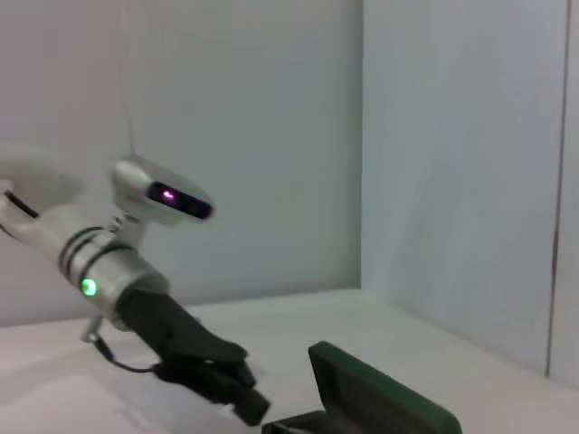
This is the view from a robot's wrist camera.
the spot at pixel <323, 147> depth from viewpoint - 844 millimetres.
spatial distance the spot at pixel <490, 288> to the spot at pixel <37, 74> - 587 millimetres.
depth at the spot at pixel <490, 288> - 616 millimetres.
